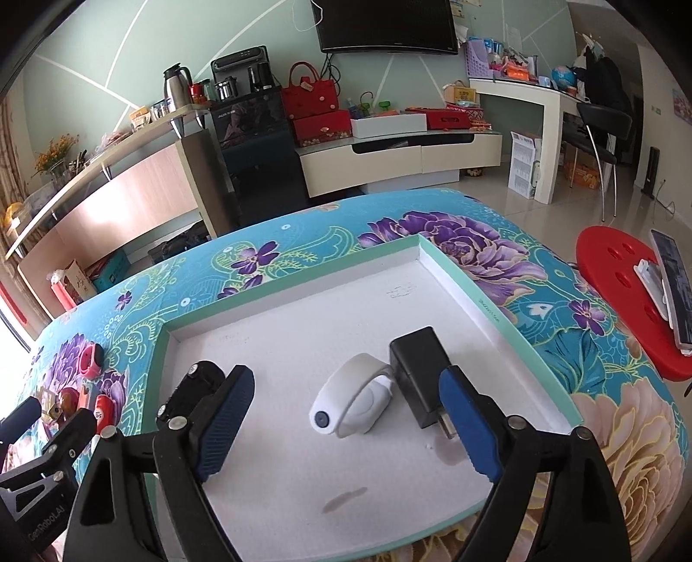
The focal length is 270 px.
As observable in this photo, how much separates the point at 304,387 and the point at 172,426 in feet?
0.434

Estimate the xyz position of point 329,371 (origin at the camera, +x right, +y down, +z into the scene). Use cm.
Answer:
(-1.1, 5.7, 19.8)

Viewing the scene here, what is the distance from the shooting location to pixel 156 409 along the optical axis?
174 millimetres

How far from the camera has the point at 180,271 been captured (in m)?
0.343

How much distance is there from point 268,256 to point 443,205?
0.262 meters

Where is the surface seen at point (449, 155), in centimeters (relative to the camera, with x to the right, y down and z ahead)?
(60.9, -82.3, 129.7)

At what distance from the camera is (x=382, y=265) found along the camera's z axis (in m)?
0.269

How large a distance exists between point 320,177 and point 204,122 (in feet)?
2.303

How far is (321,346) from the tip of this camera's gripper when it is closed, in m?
0.090

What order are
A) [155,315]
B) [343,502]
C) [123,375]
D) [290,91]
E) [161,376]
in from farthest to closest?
[290,91] > [155,315] > [123,375] > [161,376] > [343,502]

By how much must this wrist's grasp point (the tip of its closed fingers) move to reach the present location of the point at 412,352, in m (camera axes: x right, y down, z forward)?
(0.039, -0.004, 0.022)

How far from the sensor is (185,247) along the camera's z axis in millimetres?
998

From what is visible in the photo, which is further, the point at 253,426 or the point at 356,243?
the point at 356,243

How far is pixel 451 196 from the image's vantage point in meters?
0.390

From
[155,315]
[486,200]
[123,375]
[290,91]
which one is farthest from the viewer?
[486,200]

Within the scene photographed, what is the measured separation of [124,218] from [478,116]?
2307 mm

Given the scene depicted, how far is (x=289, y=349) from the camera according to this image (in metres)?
0.220

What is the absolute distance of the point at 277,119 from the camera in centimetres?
93.2

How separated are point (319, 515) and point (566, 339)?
0.762 ft

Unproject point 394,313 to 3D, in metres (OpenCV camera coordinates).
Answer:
(0.044, 0.014, 0.230)

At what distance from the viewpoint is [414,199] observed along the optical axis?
15.00 inches

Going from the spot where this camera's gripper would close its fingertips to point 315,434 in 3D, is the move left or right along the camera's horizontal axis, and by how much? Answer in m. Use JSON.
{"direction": "left", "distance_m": 0.021}

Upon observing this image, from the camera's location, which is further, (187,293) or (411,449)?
(187,293)

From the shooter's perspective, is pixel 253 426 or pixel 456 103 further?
pixel 456 103

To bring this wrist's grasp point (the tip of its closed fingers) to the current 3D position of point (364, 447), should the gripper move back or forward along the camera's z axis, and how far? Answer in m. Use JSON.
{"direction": "forward", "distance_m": 0.021}

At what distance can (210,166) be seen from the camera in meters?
1.043

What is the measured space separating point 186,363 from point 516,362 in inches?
11.55
